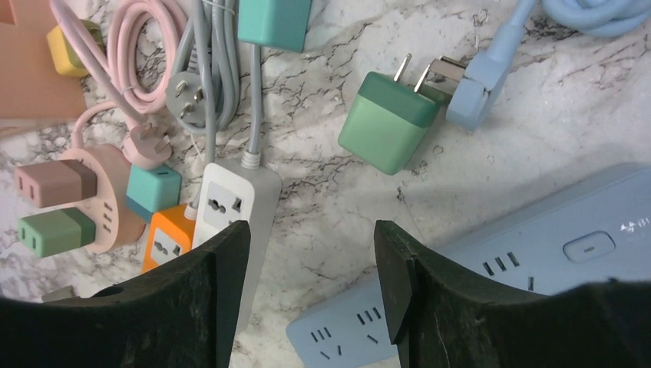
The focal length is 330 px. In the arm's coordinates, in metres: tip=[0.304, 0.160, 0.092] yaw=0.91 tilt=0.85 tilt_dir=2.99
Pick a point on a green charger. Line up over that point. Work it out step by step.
Green charger: at (391, 115)
Spot straight below the gripper: (374, 196)
Offset right in the image ≈ 0.019 m
Offset up in the image ≈ 0.050 m
Image right, in the arm's axes = (cos(yaw), sin(yaw)) = (cos(0.91), sin(0.91)) = (0.614, 0.790)
Image up, in the arm's axes = (-sin(yaw), cos(yaw)) = (-0.790, 0.614)
Move = offset right * image right + offset up * image up = 0.019 * (0.614, 0.790) + 0.050 * (-0.790, 0.614) = (-0.028, 0.046) m
Goal = tip + move = (0.304, 0.160) + (-0.028, 0.046) = (0.276, 0.206) m
Length of the move = sqrt((-0.028)^2 + 0.046^2) = 0.054 m
Lined up before the move (within 0.02 m)? 0.054 >= 0.02, so no
